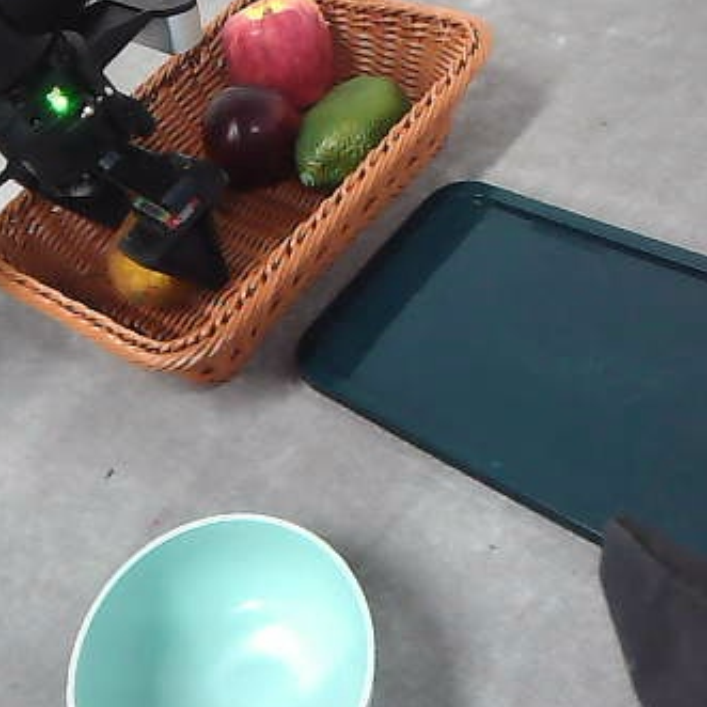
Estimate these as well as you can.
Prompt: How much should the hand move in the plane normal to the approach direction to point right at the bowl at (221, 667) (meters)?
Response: 0.012 meters to the left and 0.216 meters down

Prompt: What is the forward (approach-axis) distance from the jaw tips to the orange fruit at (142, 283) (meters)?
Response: 0.406 meters

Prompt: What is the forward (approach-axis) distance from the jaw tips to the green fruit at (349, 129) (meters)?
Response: 0.440 meters

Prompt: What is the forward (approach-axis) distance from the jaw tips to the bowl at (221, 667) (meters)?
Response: 0.226 meters

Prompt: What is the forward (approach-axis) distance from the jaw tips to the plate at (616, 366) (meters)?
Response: 0.315 meters

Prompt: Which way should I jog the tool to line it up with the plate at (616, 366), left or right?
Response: Right

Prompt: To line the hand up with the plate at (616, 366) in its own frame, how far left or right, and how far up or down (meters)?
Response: 0.174 meters to the right and 0.115 meters down

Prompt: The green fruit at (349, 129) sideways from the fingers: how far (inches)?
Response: 2.2 inches to the right

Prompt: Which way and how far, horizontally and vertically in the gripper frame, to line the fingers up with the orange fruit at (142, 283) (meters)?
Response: 0.060 meters to the left and 0.104 meters down

